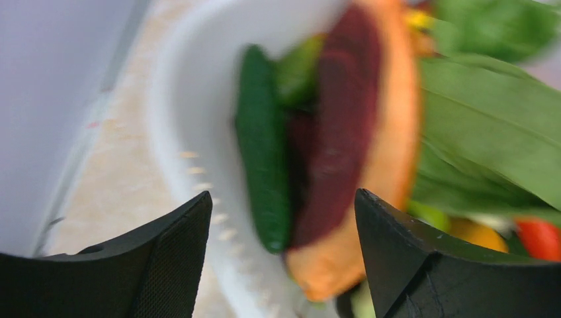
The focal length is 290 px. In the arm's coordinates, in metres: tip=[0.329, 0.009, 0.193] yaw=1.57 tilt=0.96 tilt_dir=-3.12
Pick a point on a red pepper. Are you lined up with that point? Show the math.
Red pepper: at (538, 232)
Going straight down, the gripper lands at: (288, 192)
Offset right in the picture: about 0.206 m
Offset up in the picture: about -0.033 m
Picture right, in the arm's axes = (cos(yaw), sin(yaw)) = (cos(1.57), sin(1.57)) = (0.001, 1.000)
Picture up, in the arm's axes = (-sin(yaw), cos(yaw)) = (-1.000, 0.001)
Move = offset right * picture right + offset up * picture up = 0.206 * (0.001, 1.000) + (-0.033) * (-1.000, 0.001) = (0.033, 0.206) m
New position = tip + move = (0.329, 0.009) + (0.033, 0.206) = (0.362, 0.215) m
Length of the move = sqrt(0.033^2 + 0.206^2) = 0.209 m
Lined up (within 0.02 m)? 0.209 >= 0.02, so no
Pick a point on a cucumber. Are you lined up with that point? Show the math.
Cucumber: at (260, 116)
Going straight down, the gripper lands at: (288, 192)
Offset right in the picture: about -0.023 m
Offset up in the picture: about 0.061 m
Picture right, in the arm's axes = (cos(yaw), sin(yaw)) = (cos(1.57), sin(1.57)) = (0.001, 1.000)
Picture up, in the arm's axes = (-sin(yaw), cos(yaw)) = (-1.000, 0.001)
Move = offset right * picture right + offset up * picture up = -0.023 * (0.001, 1.000) + 0.061 * (-1.000, 0.001) = (-0.061, -0.023) m
New position = tip + move = (0.329, 0.009) + (-0.061, -0.023) = (0.268, -0.014) m
Length of the move = sqrt((-0.061)^2 + (-0.023)^2) = 0.065 m
Lined up (within 0.02 m)? 0.065 >= 0.02, so no
